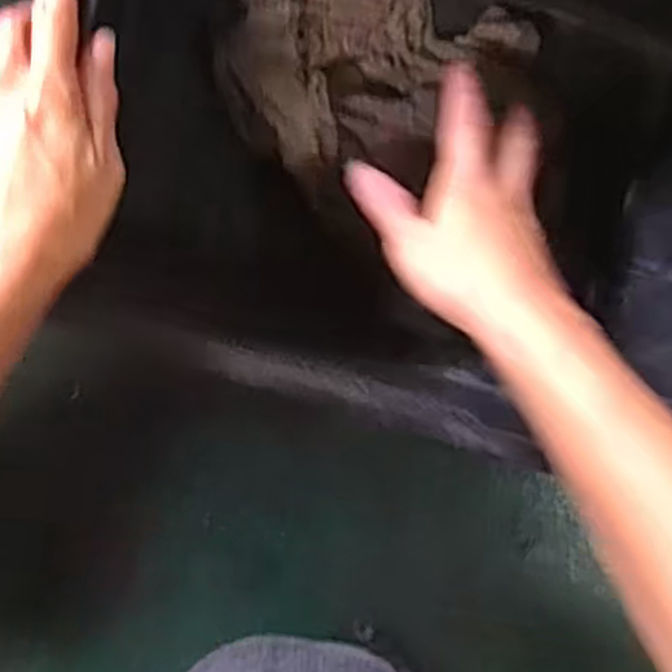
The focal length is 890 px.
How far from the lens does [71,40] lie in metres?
0.361

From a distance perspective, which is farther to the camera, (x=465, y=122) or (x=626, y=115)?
(x=626, y=115)

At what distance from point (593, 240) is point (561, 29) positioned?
0.122m

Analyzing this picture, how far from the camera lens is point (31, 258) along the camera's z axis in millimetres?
335

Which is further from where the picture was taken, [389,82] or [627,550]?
[389,82]

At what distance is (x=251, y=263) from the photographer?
52.4 cm

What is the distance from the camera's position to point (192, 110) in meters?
0.503

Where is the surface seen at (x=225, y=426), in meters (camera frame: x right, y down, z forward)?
(-0.068, 0.055, 0.543)

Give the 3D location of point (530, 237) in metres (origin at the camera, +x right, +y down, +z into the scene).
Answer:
(0.085, -0.044, 0.412)

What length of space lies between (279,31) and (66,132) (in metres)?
0.175

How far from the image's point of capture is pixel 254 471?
1.792ft

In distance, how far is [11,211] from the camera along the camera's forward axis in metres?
0.338

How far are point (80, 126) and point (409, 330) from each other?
22.9cm

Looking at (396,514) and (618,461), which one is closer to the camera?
(618,461)

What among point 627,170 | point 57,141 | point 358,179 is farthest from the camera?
point 627,170

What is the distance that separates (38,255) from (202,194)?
7.49 inches

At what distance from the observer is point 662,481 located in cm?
33.9

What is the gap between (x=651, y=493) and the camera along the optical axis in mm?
341

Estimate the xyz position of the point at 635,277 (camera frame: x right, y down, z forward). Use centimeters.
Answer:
(15.9, -3.2, 50.8)

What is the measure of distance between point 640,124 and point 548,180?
60mm

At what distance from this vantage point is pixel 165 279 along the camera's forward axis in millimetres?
526

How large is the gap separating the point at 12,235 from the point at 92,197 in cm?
3.8

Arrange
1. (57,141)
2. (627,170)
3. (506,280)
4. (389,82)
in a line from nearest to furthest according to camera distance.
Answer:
(57,141)
(506,280)
(389,82)
(627,170)
